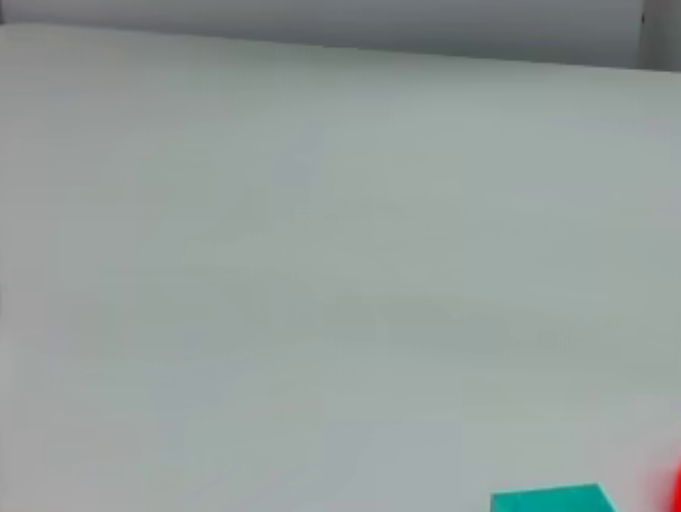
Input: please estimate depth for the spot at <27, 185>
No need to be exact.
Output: 587 mm
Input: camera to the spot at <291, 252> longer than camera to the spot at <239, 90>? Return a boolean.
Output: False
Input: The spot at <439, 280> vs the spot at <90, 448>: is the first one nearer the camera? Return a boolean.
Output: False
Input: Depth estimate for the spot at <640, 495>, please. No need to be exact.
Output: 386 mm
